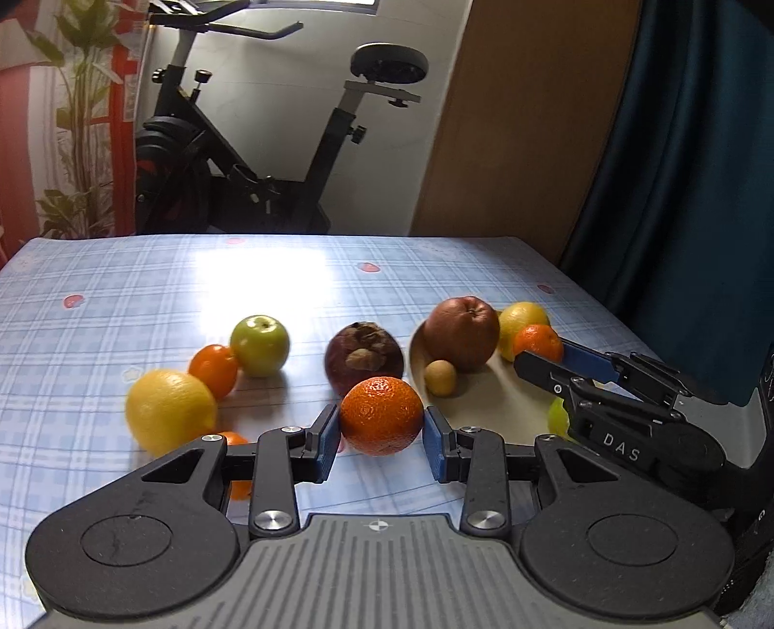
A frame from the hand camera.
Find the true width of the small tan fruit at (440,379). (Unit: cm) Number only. 2.6
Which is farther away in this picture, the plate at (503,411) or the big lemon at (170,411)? plate
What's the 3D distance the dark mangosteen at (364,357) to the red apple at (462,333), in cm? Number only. 9.0
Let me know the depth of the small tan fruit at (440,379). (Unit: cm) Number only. 27.1
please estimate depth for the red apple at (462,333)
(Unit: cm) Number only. 28.3
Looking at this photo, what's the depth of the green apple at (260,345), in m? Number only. 0.246
